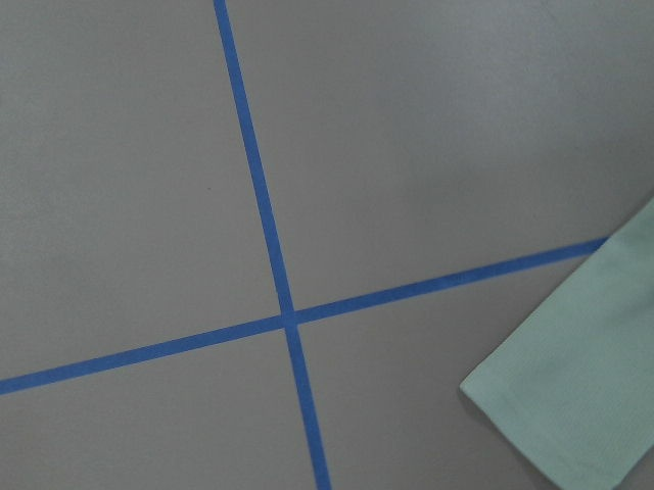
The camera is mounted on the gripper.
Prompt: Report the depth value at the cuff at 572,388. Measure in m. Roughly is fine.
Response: 0.32m or so.

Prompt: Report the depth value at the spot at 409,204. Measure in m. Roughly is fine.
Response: 0.36m or so.

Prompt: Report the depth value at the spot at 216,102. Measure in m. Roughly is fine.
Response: 0.38m or so.

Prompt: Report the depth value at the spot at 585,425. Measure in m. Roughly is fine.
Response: 0.32m or so.

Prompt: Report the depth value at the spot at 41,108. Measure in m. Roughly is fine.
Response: 0.38m or so.

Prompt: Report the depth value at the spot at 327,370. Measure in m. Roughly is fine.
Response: 0.33m or so.

